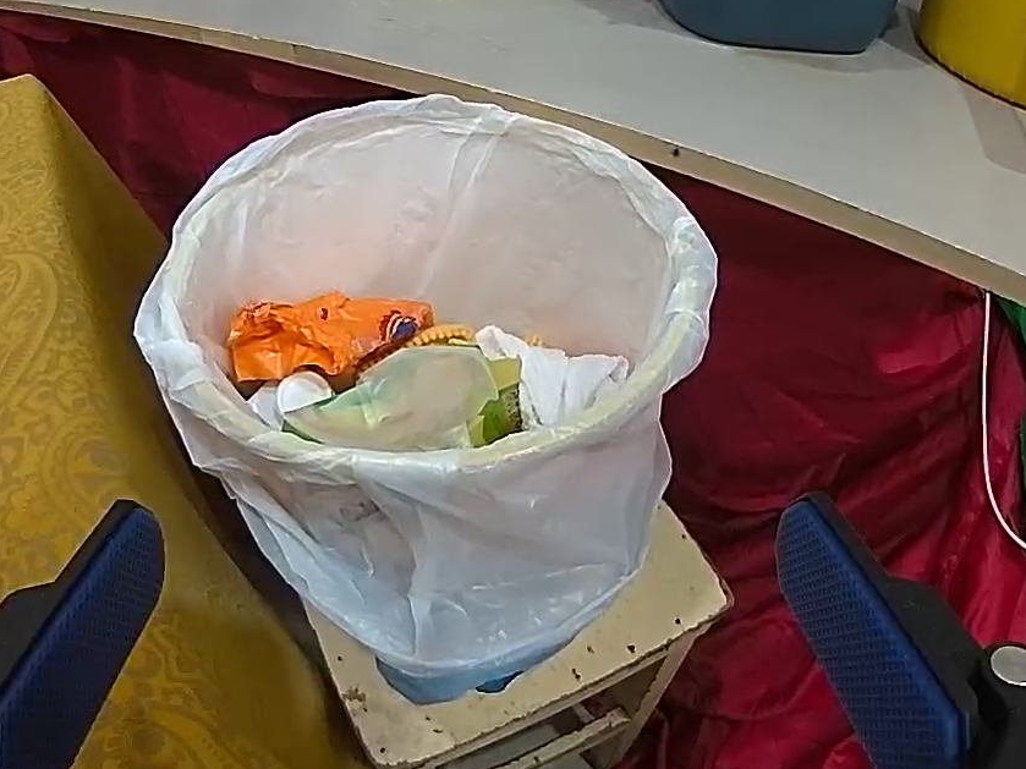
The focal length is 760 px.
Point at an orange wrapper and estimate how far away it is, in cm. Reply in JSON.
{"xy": [327, 333], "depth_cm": 34.5}
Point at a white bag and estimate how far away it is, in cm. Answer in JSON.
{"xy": [476, 559], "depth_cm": 28.0}
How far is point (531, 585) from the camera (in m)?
0.295
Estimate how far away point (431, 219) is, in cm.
46.5
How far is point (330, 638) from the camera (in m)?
0.459
